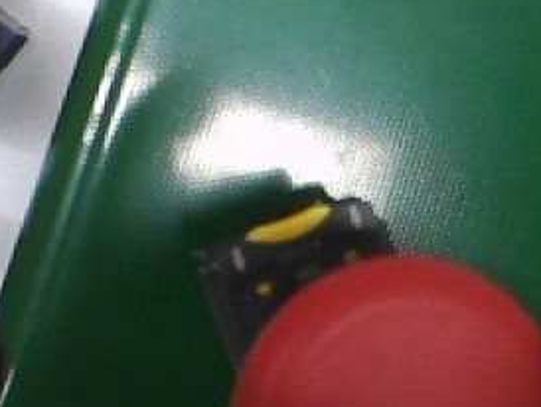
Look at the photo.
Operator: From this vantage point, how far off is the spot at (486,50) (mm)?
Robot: 180
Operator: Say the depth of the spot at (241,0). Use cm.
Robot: 17.3
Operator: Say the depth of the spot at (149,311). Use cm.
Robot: 17.7
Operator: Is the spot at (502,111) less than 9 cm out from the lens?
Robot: no
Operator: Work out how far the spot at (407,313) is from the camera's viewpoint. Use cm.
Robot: 11.3
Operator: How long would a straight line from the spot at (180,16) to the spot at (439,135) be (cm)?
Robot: 5.3
